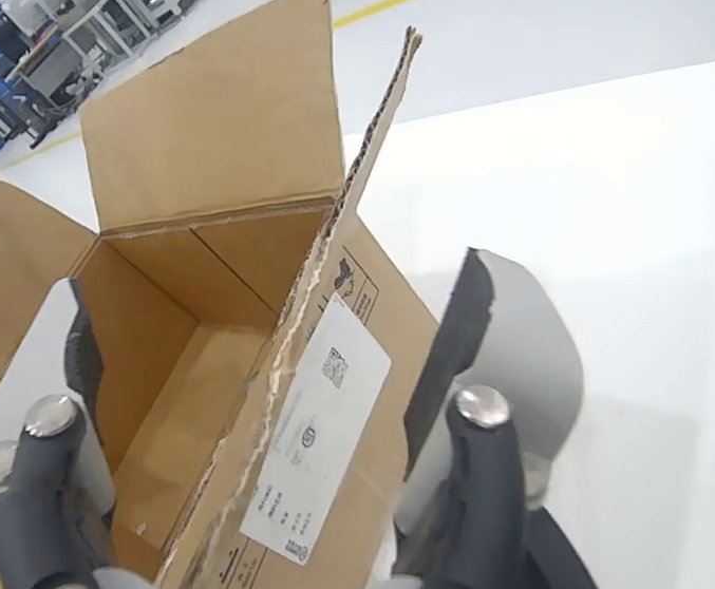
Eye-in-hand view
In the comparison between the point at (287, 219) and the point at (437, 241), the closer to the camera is the point at (287, 219).
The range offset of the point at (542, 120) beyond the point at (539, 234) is 6.8 cm.
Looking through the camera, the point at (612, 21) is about 148.6 cm away.
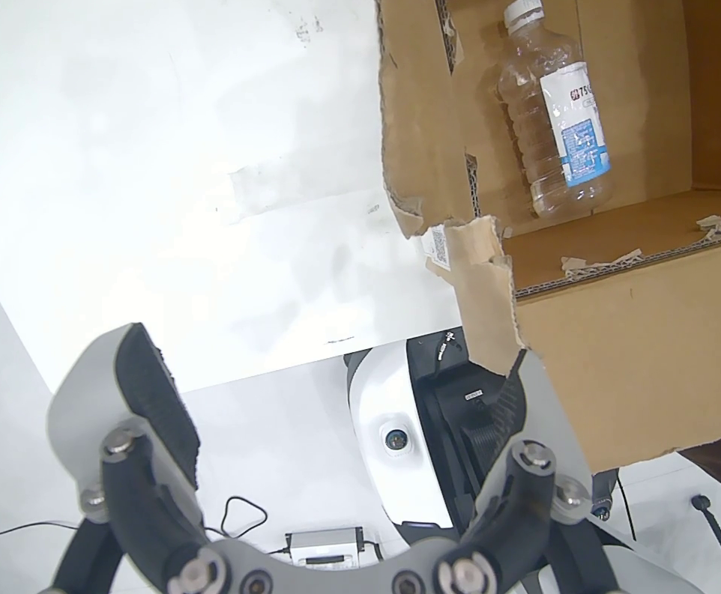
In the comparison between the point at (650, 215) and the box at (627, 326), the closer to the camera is the box at (627, 326).
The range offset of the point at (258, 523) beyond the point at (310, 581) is 114.1 cm.
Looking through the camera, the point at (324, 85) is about 34.7 cm away.
